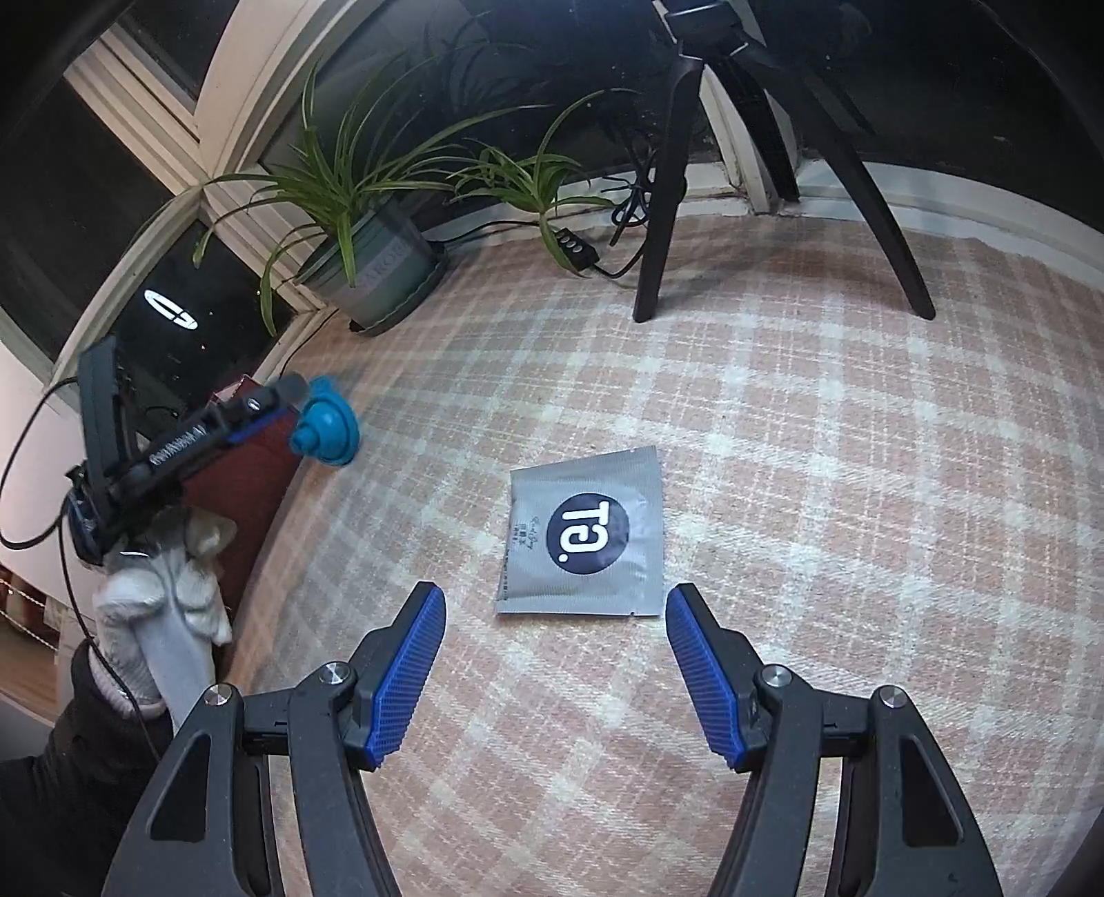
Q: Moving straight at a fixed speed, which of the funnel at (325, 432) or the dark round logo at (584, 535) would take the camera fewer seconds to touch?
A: The dark round logo.
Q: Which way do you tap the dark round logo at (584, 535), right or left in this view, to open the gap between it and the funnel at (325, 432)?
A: Right.
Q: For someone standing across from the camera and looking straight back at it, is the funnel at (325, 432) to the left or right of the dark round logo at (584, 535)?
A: Right.
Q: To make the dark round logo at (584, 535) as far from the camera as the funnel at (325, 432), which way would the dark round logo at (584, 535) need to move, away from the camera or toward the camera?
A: Away from the camera.
